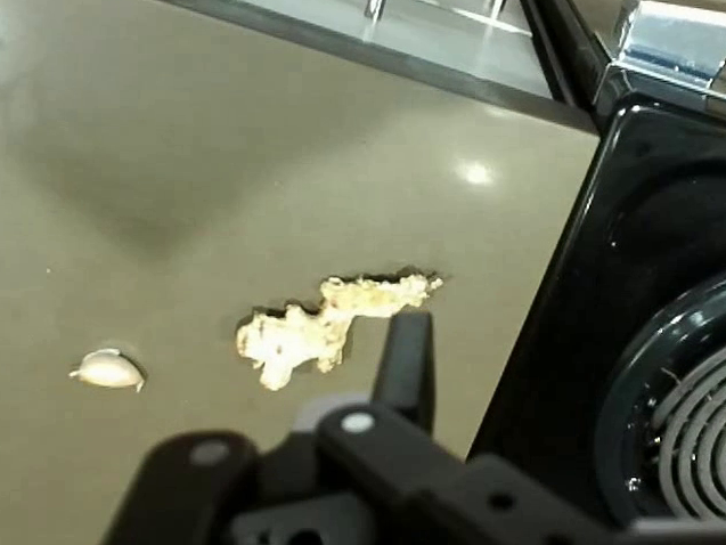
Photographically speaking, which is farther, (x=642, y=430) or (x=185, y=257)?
(x=642, y=430)

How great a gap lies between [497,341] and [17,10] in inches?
10.71

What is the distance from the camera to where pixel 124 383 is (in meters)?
0.480

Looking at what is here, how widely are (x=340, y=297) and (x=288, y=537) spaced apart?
0.320 m

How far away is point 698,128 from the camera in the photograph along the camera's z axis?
382mm

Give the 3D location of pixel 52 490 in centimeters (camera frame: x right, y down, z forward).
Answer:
(-17.8, 12.8, 53.0)

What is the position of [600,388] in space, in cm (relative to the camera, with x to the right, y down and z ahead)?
(13.5, 6.7, 46.5)

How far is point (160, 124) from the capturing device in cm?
40.6

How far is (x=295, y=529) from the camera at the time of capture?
0.377 feet

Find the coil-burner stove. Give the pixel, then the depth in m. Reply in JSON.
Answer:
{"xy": [570, 333], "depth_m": 0.446}

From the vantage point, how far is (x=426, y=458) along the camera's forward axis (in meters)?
0.106

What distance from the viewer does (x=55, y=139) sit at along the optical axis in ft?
1.359

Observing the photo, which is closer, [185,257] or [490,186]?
[490,186]

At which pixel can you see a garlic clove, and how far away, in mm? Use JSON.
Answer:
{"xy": [108, 371], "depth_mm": 474}

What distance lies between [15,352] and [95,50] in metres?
0.177

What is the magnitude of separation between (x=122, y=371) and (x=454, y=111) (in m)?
0.228

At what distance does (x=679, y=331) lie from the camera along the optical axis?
0.438m

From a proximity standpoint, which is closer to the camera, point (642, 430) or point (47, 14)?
point (47, 14)

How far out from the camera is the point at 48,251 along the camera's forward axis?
1.461 ft
